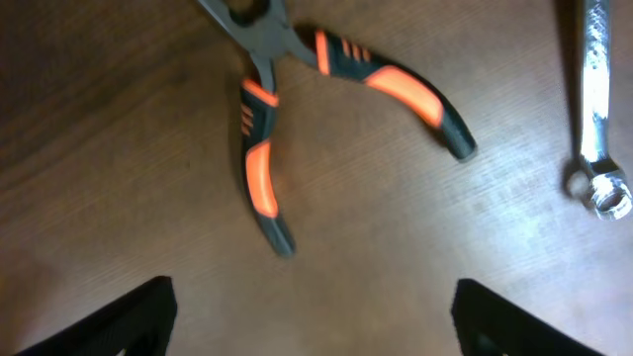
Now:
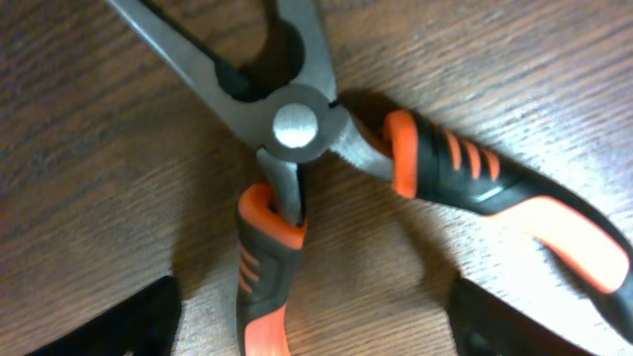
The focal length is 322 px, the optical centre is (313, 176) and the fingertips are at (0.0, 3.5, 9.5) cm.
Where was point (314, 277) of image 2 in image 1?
[287, 142]
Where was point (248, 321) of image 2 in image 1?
[247, 149]
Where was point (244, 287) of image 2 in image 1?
[245, 131]
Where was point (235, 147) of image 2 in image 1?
[240, 57]
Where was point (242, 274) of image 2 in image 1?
[243, 123]
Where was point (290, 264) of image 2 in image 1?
[269, 115]
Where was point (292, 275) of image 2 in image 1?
[271, 125]
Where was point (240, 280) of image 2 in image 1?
[244, 130]
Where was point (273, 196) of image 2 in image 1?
[259, 79]
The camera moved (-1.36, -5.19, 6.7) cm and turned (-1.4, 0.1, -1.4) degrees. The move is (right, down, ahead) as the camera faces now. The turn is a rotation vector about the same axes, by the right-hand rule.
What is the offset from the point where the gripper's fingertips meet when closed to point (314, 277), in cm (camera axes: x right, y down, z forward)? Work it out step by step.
In image 1: (287, 142)
Lens distortion: small
With the camera's turn undone = (287, 142) rotated by (1.4, -0.1, 1.4) degrees = (287, 133)
Disparity in y = 133 - 277 = -144 px
Pixels from centre = 133 - 176 = -43 px
Depth = (focal length * move down - pixels from centre * move ahead) / disparity = (322 * (-5.19) - (-43) * 6.7) / (-144) = (-1671.18 - (-288.1)) / (-144) = -1383.08 / (-144) = 9.6 cm
Right of the camera = (x - centre x) * depth / focal length = (314 - 313) * 9.6 / 322 = 0.0 cm
Down from the camera = (y - centre y) * depth / focal length = (277 - 176) * 9.6 / 322 = 3.0 cm
From the fingertips = (right, down, depth) - fingertips = (0.0, 3.0, 9.6) - (0.0, 3.5, 9.5) = (0.0, -0.5, 0.1) cm
Between the fingers? yes
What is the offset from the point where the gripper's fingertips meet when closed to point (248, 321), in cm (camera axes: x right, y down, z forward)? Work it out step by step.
In image 1: (247, 149)
Lens distortion: small
With the camera's turn undone = (247, 149) rotated by (1.4, -0.1, 1.4) degrees = (247, 139)
Disparity in y = 139 - 321 = -182 px
Pixels from centre = 139 - 176 = -37 px
Depth = (focal length * move down - pixels from centre * move ahead) / disparity = (322 * (-5.19) - (-37) * 6.7) / (-182) = (-1671.18 - (-247.9)) / (-182) = -1423.28 / (-182) = 7.8 cm
Right of the camera = (x - centre x) * depth / focal length = (248 - 313) * 7.8 / 322 = -1.6 cm
Down from the camera = (y - centre y) * depth / focal length = (321 - 176) * 7.8 / 322 = 3.5 cm
From the fingertips = (right, down, depth) - fingertips = (-1.6, 3.5, 7.8) - (0.0, 3.5, 9.5) = (-1.6, 0.0, -1.7) cm
Between the fingers? yes
